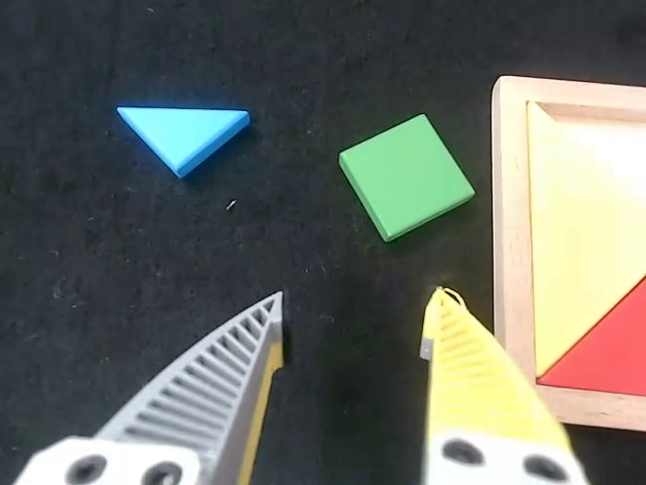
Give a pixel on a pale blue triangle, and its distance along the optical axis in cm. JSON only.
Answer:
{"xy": [185, 133], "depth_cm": 16.3}

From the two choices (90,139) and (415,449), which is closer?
(415,449)

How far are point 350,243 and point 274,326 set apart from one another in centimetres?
5.4

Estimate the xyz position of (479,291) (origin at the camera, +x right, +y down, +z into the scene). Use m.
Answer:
(0.057, 0.019, 0.157)

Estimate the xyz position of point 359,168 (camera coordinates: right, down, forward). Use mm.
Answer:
(17, -24, 159)

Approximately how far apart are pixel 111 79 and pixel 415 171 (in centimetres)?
12.0

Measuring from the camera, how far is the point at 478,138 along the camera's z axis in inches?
6.76

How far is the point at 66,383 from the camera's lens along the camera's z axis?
0.490 feet

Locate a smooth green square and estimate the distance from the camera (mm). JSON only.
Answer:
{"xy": [407, 175], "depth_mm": 159}

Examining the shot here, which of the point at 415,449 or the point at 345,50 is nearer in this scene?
the point at 415,449

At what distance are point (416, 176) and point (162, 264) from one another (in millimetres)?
93

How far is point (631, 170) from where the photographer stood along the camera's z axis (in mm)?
168

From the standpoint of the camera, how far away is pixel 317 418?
14.7cm

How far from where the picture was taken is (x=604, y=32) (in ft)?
0.603

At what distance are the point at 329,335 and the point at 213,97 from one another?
99 mm

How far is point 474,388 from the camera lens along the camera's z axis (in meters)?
0.094

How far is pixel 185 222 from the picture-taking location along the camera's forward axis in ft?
0.535

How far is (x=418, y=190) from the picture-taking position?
15.8 cm

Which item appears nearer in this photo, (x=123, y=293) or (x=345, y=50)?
(x=123, y=293)
